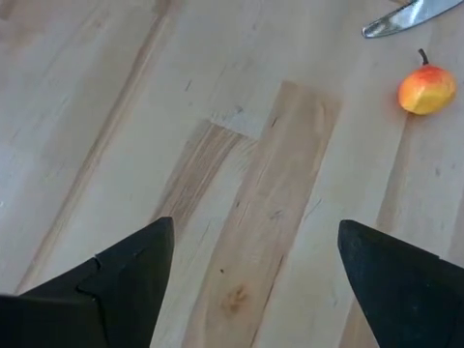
Q: After going 8 cm forward, am I still short of the elongated orange-yellow fruit?
Options: Yes | No
A: Yes
Q: After going 10 cm forward, am I still short of the knife at [410, 17]?
Options: Yes | No
A: Yes
Q: Test item: indicate whether the elongated orange-yellow fruit is located left or right of the gripper.
Options: left | right
A: right
Q: Is the knife at [410, 17] located on the left relative to the gripper in this image?
Options: Yes | No
A: No
Q: in gripper frame, up/down to the elongated orange-yellow fruit?
Options: down 4.0 cm | up 4.0 cm
A: up 4.0 cm
